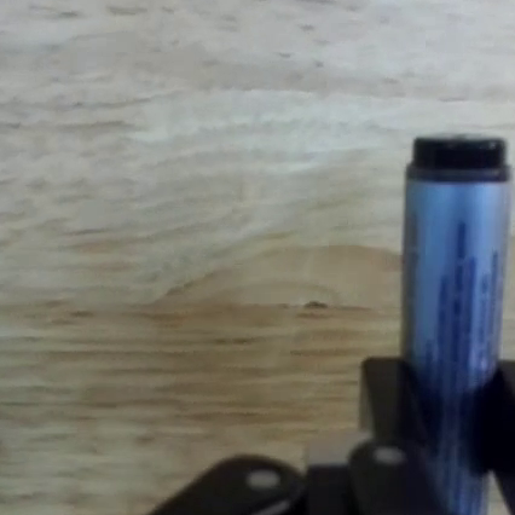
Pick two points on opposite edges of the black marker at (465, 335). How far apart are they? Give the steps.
Real size ≈ 1.8 cm
Edge pixels: (401, 332), (500, 337)
Size in pixels = √((500 − 401)² + (337 − 332)²) = 99 px
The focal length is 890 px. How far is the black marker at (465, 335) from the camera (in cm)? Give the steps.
Distance = focal length × real size ÷ size in pixels = 890 × 1.8 ÷ 99 = 16.2 cm
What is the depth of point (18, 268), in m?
0.209
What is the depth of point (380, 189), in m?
0.213
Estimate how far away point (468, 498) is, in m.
0.167
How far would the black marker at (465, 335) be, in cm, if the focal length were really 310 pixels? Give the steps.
Distance = focal length × real size ÷ size in pixels = 310 × 1.8 ÷ 99 = 5.6 cm
